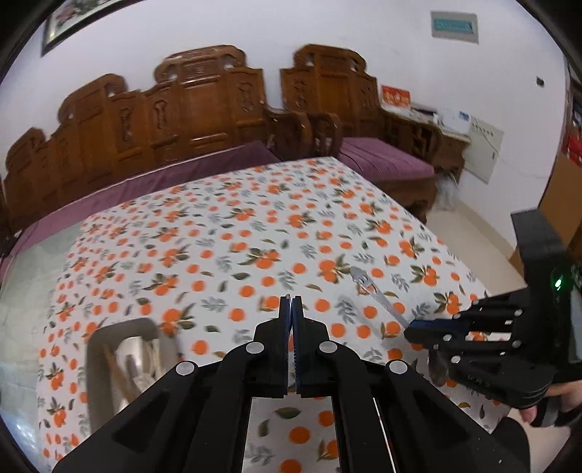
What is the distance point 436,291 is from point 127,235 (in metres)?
0.64

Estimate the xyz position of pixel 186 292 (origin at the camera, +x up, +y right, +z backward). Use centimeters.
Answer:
(-6.9, -16.0, -31.1)

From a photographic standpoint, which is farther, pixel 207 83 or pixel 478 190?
pixel 478 190

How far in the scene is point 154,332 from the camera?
224 mm

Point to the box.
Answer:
[95, 364]

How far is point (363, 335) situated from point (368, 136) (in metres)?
1.46

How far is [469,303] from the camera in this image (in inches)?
11.07

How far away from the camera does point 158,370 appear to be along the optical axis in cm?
20.0

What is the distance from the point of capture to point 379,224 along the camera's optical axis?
43.4cm

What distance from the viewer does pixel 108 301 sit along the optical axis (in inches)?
11.17

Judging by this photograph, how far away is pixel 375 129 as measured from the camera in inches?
52.31

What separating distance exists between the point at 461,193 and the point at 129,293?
2.00 m

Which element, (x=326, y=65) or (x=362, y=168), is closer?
(x=362, y=168)

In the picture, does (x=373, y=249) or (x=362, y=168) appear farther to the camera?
(x=362, y=168)

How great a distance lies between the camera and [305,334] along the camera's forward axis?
0.10m

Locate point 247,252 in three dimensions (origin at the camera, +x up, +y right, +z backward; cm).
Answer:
(-0.9, -7.3, -37.5)

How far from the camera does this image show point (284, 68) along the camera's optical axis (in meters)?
1.01

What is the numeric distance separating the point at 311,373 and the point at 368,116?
5.323ft
